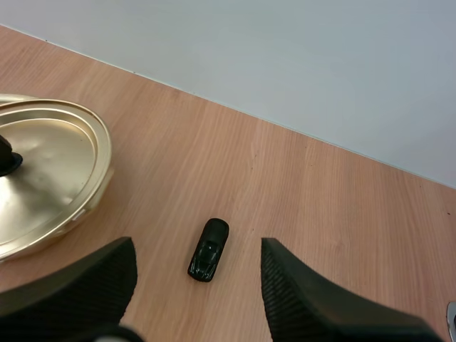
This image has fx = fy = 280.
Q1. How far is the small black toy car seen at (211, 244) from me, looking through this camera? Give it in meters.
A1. 0.291 m.

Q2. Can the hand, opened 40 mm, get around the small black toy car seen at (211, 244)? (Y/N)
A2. Y

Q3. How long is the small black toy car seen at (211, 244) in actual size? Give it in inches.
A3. My estimate is 2.6 in.

